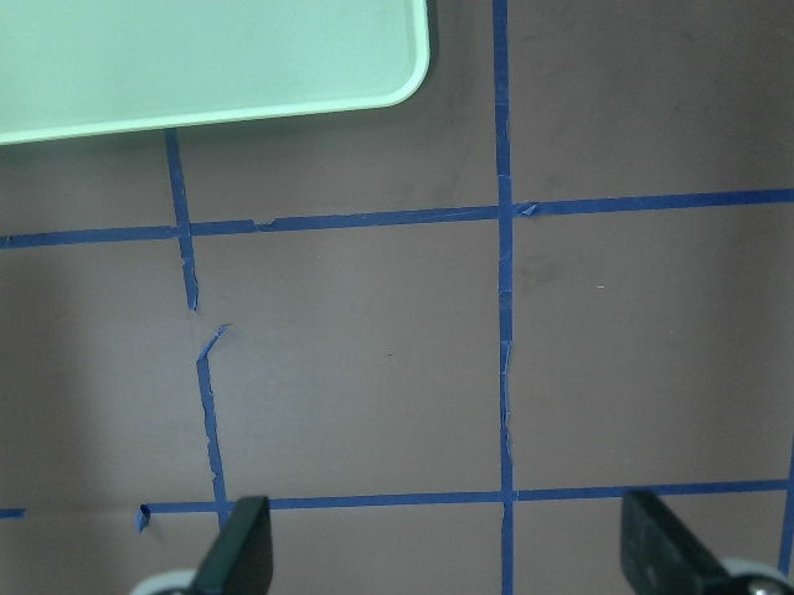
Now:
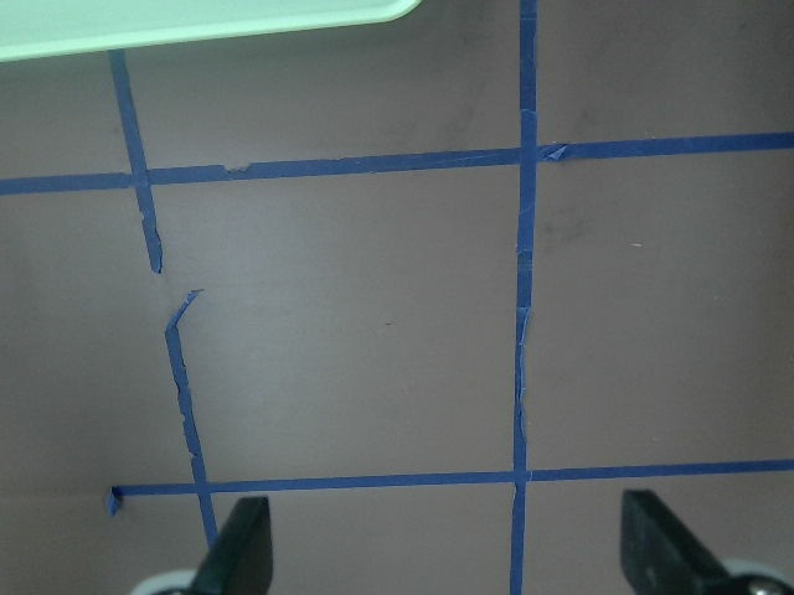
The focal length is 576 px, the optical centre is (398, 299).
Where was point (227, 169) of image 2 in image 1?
[256, 223]
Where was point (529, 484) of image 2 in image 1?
[516, 503]
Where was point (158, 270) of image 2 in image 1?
[193, 308]
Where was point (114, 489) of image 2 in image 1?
[143, 506]
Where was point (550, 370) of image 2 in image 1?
[531, 396]
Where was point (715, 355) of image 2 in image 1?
[675, 383]
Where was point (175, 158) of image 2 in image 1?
[213, 214]
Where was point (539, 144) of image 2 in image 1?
[513, 202]
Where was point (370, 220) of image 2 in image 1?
[374, 265]
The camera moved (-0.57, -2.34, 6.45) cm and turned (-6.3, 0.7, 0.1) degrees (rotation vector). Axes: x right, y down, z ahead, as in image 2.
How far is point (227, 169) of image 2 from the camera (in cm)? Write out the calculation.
In image 1: (256, 223)
Lens distortion: small
With the camera's turn undone = (256, 223) rotated by (6.3, -0.7, -0.1) degrees = (245, 157)
Disparity in x = 245 - 227 = 18 px
Pixels from centre = 245 - 398 = -153 px
Depth = (focal length * move right - pixels from centre * move ahead) / disparity = (576 * (-0.57) - (-153) * 6.45) / 18 = (-328.32 - (-986.85)) / 18 = 658.53 / 18 = 36.6 cm
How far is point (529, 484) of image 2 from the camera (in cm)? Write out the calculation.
In image 1: (516, 503)
Lens distortion: small
With the camera's turn undone = (516, 503) rotated by (6.3, -0.7, -0.1) degrees = (505, 434)
Disparity in y = 434 - 484 = -50 px
Pixels from centre = 434 - 299 = 135 px
Depth = (focal length * move down - pixels from centre * move ahead) / disparity = (576 * (-2.34) - 135 * 6.45) / (-50) = (-1347.84 - 870.75) / (-50) = -2218.59 / (-50) = 44.4 cm
